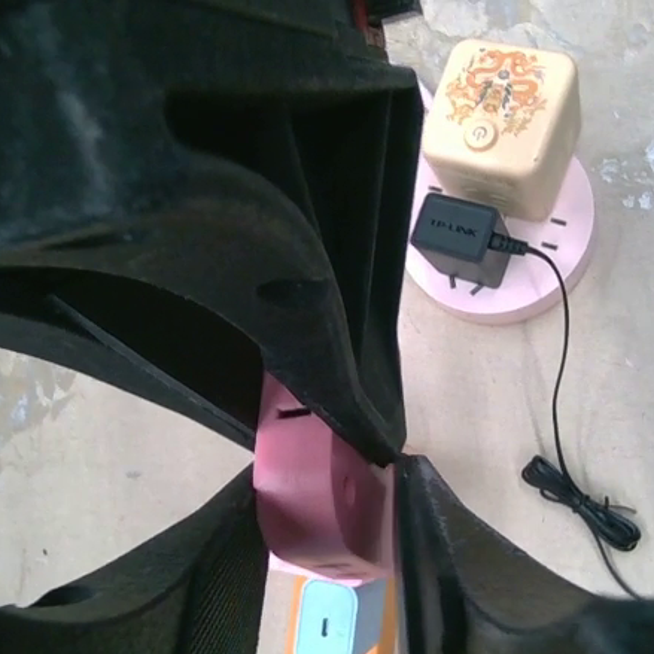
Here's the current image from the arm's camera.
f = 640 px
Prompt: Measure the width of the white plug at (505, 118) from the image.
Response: Probably around 67 millimetres.

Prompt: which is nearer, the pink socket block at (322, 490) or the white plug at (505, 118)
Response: The pink socket block is nearer the lens.

